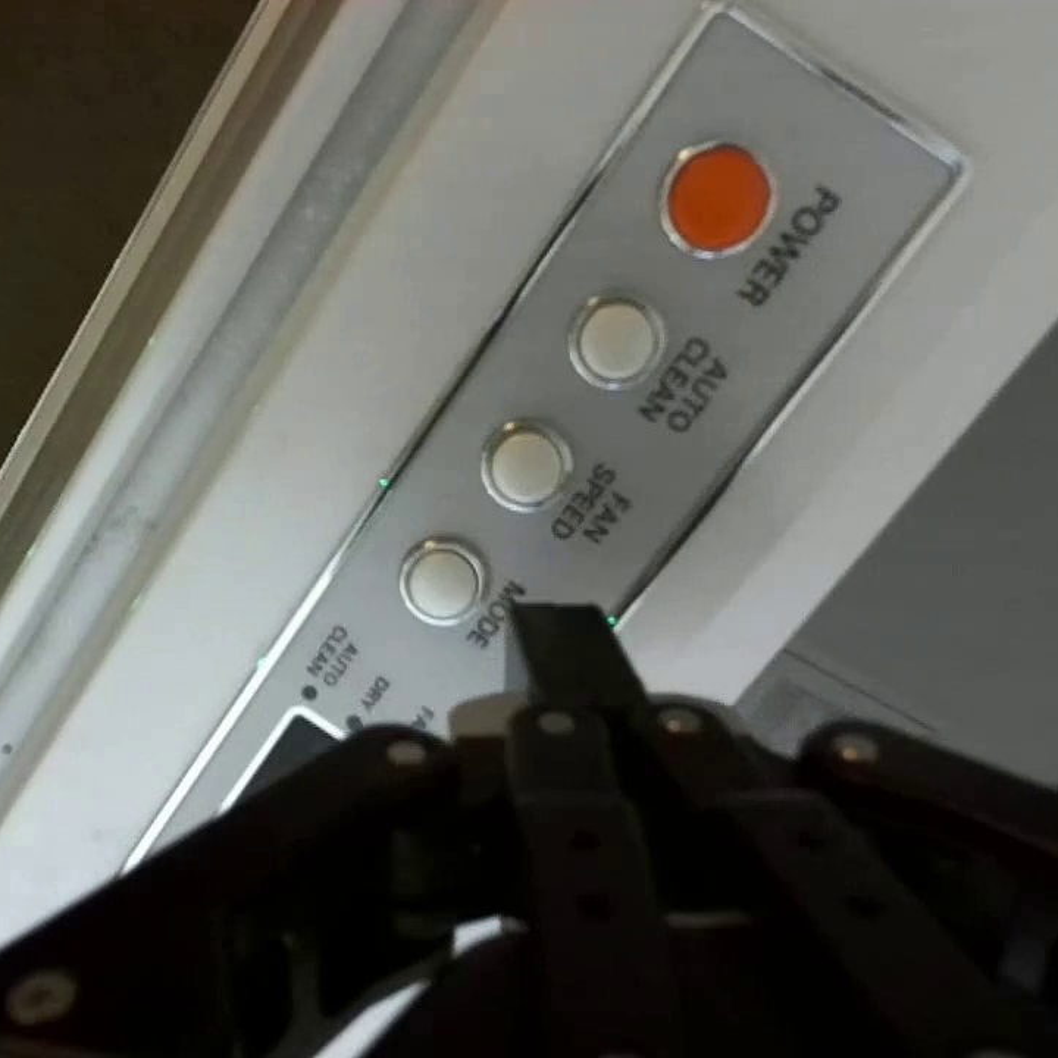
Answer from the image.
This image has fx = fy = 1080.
> What's the distance to the orange power button from the camera position in millimetres?
approximately 169 mm
> Let's figure out how wide the orange power button is. Give it in millimetres.
approximately 18 mm
